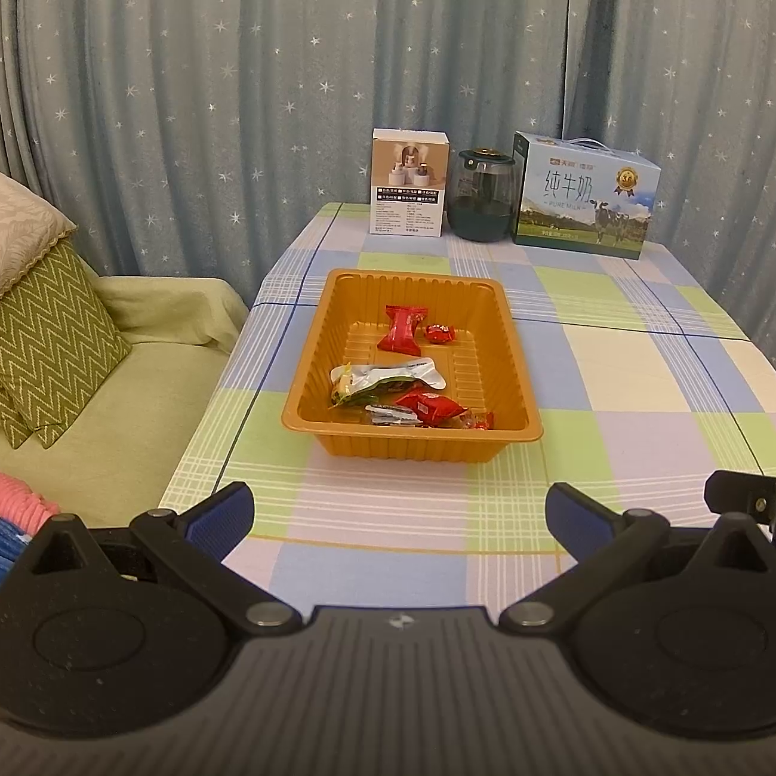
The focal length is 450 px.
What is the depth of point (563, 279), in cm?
70.7
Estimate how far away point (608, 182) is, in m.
0.71
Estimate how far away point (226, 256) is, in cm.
108.8
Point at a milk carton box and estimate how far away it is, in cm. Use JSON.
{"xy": [585, 197], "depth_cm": 73.7}
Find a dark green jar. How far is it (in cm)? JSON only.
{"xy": [482, 194], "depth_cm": 74.7}
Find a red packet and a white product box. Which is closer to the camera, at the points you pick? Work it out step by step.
Red packet: pixel (403, 327), depth ≈ 52.2 cm
White product box: pixel (409, 182), depth ≈ 74.1 cm
Depths: 52.2 < 74.1
Answer: red packet
